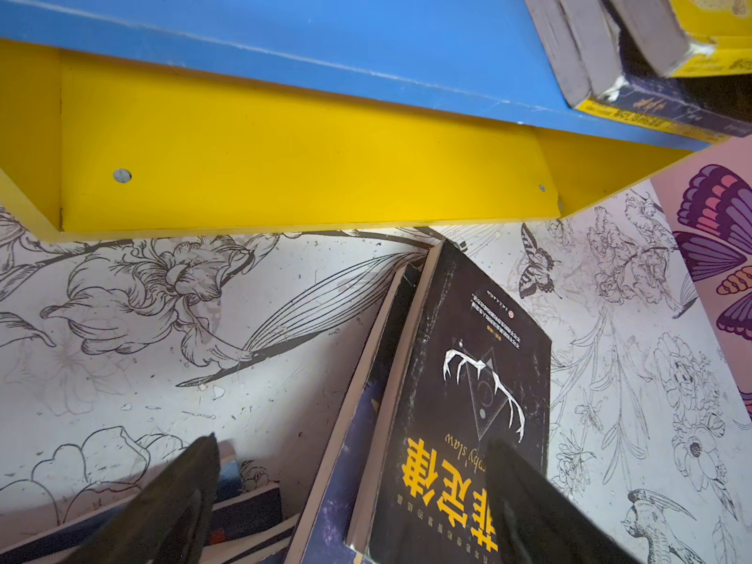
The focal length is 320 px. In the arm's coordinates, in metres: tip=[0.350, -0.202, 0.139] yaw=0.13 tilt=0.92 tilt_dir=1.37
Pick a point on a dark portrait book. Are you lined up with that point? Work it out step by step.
Dark portrait book: at (467, 393)
Spot straight below the gripper: (268, 435)
Error right in the picture ≈ 0.127 m
Error up in the picture ≈ 0.023 m
Picture right, in the arm's axes = (cos(yaw), sin(yaw)) = (cos(0.13), sin(0.13)) = (0.992, 0.130)
Picture up, in the arm's axes = (-sin(yaw), cos(yaw)) = (-0.130, 0.992)
Move = error right × picture right + error up × picture up = 0.127 × (0.992, 0.130) + 0.023 × (-0.130, 0.992) = (0.123, 0.039) m
Target = tip + move = (0.350, -0.202) + (0.123, 0.039) = (0.473, -0.163) m
Length of the move = √(0.123² + 0.039²) = 0.129 m
Lined up (within 0.02 m)? 0.129 ≥ 0.02, so no
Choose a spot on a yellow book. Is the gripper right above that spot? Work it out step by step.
Yellow book: at (696, 38)
Spot straight below the gripper: (268, 435)
Error right in the picture ≈ 0.153 m
Error up in the picture ≈ 0.166 m
Picture right, in the arm's axes = (cos(yaw), sin(yaw)) = (cos(0.13), sin(0.13)) = (0.992, 0.130)
Picture up, in the arm's axes = (-sin(yaw), cos(yaw)) = (-0.130, 0.992)
Move = error right × picture right + error up × picture up = 0.153 × (0.992, 0.130) + 0.166 × (-0.130, 0.992) = (0.130, 0.185) m
Target = tip + move = (0.350, -0.202) + (0.130, 0.185) = (0.480, -0.017) m
Length of the move = √(0.130² + 0.185²) = 0.226 m
Lined up (within 0.02 m)? 0.226 ≥ 0.02, so no
